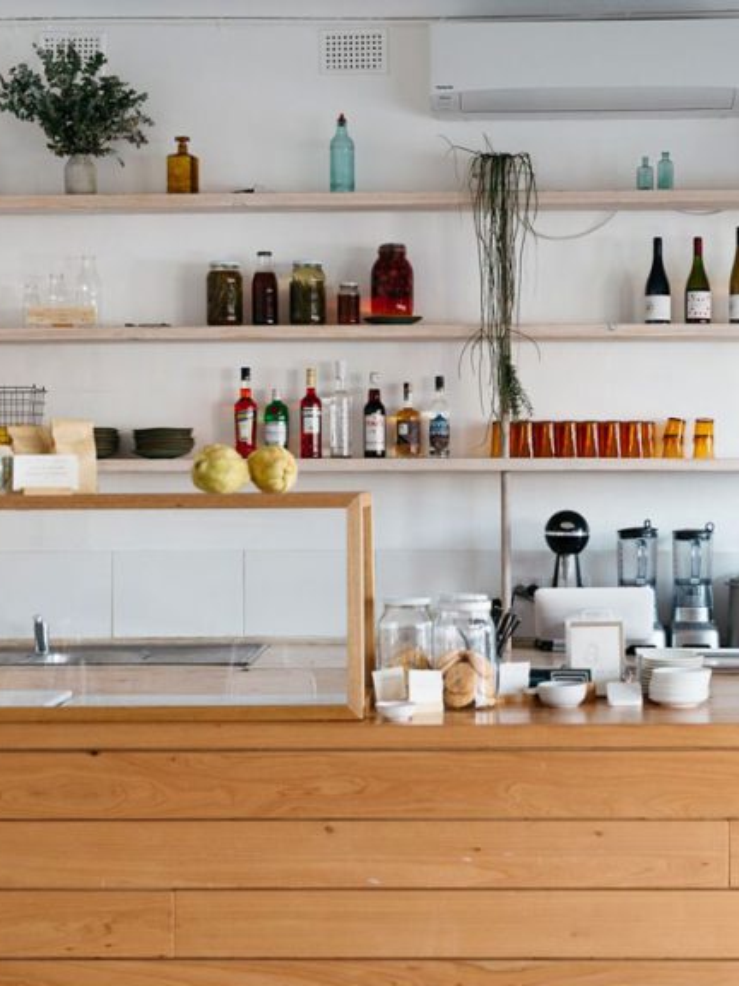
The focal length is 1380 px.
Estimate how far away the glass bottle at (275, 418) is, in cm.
432.0
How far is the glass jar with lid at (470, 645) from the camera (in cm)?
255.7
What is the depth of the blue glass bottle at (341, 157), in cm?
434.4
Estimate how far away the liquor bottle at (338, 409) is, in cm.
440.2
